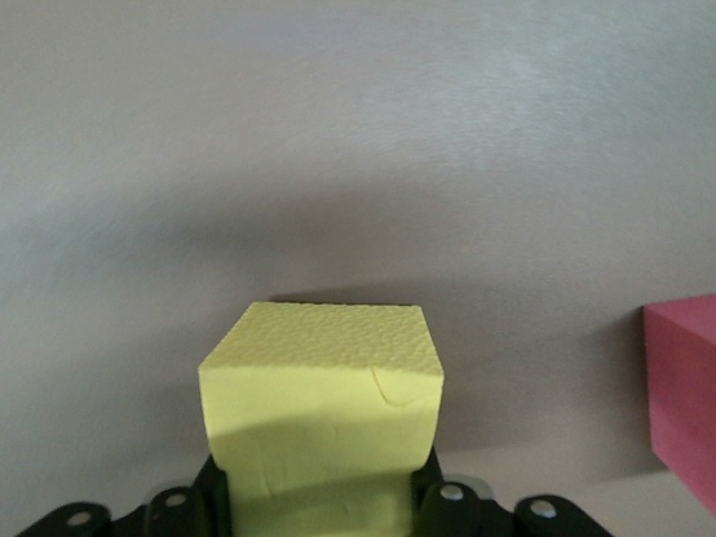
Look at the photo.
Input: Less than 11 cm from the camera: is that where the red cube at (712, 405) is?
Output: No.
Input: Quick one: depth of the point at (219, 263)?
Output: 18.2 cm.
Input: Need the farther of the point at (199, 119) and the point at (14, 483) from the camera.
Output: The point at (14, 483).
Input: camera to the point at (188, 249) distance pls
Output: 18.1 cm.
